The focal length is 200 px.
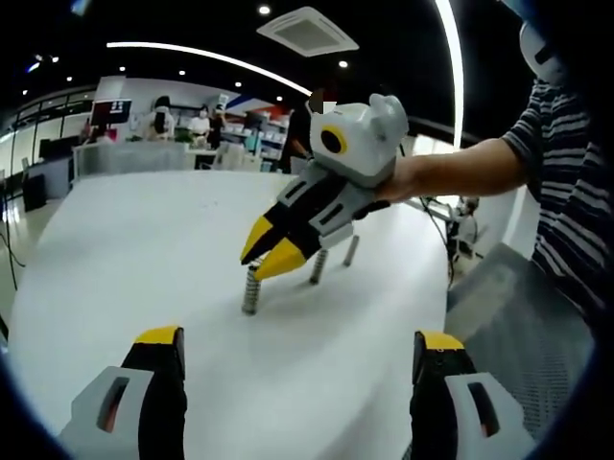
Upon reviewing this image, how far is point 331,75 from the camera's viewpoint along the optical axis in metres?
3.154

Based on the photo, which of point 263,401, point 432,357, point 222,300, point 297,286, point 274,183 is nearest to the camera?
point 432,357

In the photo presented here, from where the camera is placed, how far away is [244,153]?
2740 mm

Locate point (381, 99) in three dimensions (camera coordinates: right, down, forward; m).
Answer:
(0.067, -0.121, 0.137)

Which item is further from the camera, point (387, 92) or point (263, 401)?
point (387, 92)

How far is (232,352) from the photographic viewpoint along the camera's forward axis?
0.156 metres

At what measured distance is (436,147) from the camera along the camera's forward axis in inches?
146.55

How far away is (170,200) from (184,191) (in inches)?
4.75

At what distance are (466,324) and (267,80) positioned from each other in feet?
18.740

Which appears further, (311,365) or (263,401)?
(311,365)

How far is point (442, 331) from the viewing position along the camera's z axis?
233 mm

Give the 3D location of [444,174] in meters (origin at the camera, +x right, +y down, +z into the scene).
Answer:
(0.176, -0.079, 0.201)

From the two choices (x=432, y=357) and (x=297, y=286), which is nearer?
(x=432, y=357)

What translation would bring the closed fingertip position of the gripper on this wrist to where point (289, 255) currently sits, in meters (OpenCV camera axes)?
(-0.016, -0.044, 0.055)

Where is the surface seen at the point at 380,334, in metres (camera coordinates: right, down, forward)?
(0.093, 0.119, 0.216)

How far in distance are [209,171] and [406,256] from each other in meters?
1.082

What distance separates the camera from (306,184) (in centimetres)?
20.3

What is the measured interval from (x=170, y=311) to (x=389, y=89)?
450.9cm

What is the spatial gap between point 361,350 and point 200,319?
0.566 feet

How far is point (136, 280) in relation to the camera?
0.189 m

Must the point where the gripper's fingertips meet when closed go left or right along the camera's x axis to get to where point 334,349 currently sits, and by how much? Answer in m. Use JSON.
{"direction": "right", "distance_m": 0.028}

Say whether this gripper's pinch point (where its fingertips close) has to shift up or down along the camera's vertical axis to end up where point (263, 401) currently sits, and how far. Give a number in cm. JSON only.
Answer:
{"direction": "down", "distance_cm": 6.9}

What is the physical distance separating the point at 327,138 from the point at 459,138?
465.5 centimetres

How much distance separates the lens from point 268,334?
0.187 meters

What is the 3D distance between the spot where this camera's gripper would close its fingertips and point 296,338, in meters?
0.089

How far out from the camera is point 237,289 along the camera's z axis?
239 mm

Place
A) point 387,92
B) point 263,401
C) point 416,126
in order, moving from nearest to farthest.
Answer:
point 263,401 → point 387,92 → point 416,126
